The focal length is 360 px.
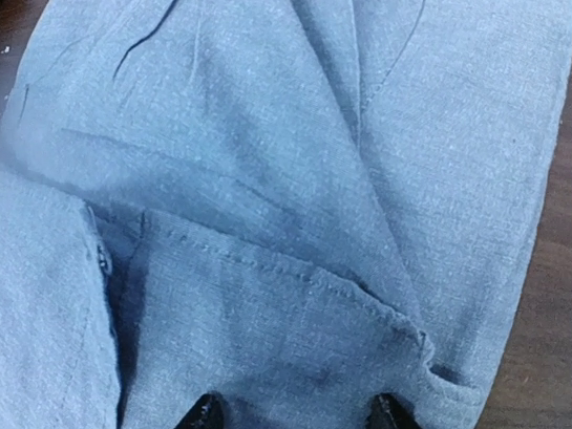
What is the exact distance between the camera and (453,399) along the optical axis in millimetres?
83

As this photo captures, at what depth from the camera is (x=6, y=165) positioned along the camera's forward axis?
153 millimetres

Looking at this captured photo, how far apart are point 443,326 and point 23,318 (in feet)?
0.537

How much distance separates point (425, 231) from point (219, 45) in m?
0.103

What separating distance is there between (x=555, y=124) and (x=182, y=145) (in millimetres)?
133

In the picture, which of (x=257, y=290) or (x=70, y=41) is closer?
(x=257, y=290)

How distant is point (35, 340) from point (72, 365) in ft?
0.087

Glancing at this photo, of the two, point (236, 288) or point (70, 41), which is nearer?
point (236, 288)

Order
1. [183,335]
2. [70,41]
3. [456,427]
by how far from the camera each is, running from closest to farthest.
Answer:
[456,427], [183,335], [70,41]

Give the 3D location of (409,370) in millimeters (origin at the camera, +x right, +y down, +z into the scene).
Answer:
(34, 43, 88)

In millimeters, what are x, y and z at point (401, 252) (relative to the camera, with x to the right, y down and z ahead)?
(33, 11, 98)

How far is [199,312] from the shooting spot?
0.104 m

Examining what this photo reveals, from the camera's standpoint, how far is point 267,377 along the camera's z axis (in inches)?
3.73

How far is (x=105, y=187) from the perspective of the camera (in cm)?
12.8

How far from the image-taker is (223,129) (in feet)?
0.393

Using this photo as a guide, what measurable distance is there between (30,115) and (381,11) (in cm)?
18.0

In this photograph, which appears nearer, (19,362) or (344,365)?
(344,365)

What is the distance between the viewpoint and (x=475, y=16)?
0.110m

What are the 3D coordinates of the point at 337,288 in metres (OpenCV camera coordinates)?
(0.014, 0.021, 0.097)

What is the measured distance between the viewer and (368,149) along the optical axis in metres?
0.107

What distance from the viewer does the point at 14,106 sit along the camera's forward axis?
0.164 meters

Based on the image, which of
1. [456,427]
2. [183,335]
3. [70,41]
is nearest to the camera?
[456,427]

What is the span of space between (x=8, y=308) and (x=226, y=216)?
118mm
